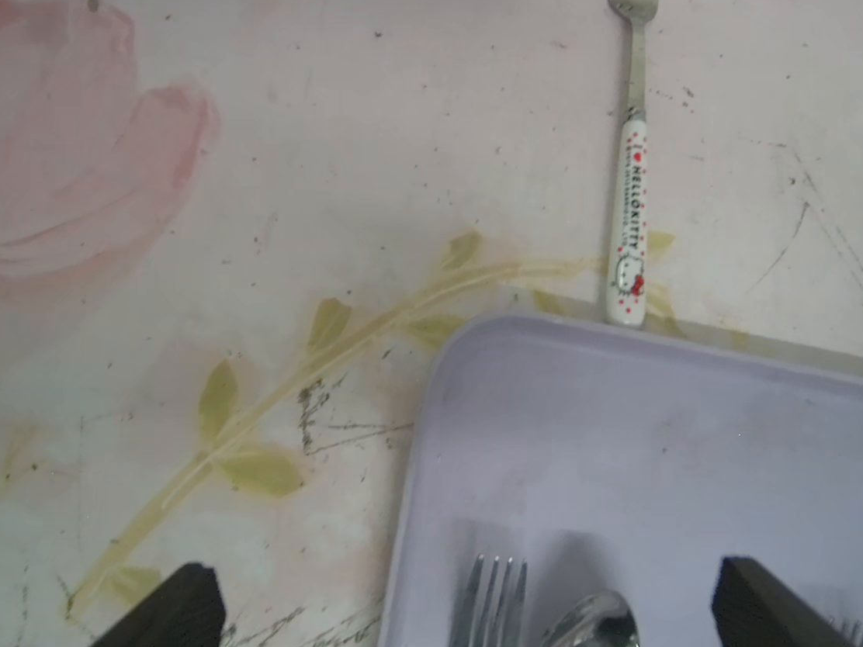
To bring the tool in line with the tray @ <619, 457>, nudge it right.
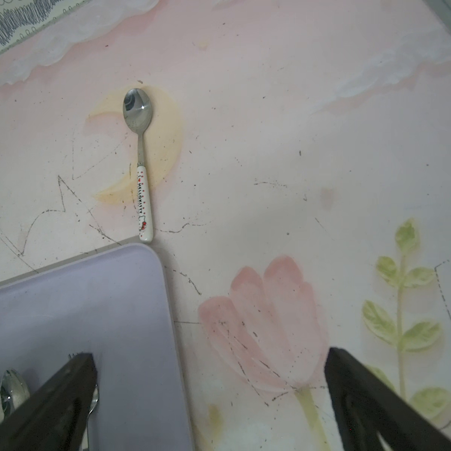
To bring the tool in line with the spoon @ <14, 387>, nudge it left.
